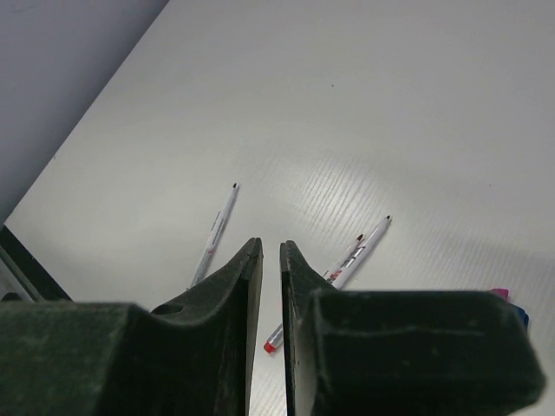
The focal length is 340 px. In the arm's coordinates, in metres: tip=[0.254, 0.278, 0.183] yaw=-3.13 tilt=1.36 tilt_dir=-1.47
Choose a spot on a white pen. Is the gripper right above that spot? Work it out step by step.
White pen: pixel (217, 230)
Where the gripper would land: (362, 307)
Error right in the picture ≈ -0.153 m
Error up in the picture ≈ 0.095 m
Picture right, in the arm's axes = (cos(yaw), sin(yaw)) = (cos(-3.13), sin(-3.13)) = (-1.000, -0.012)
Picture up, in the arm's axes = (-sin(yaw), cos(yaw)) = (0.012, -1.000)
Move = error right · picture right + error up · picture up = -0.153 · (-1.000, -0.012) + 0.095 · (0.012, -1.000) = (0.154, -0.093) m
Target = tip + move = (0.254, 0.278) + (0.154, -0.093) = (0.408, 0.185) m
Distance to move = √(0.154² + (-0.093)²) = 0.180 m
Lined up (within 0.02 m)? 0.180 ≥ 0.02, so no
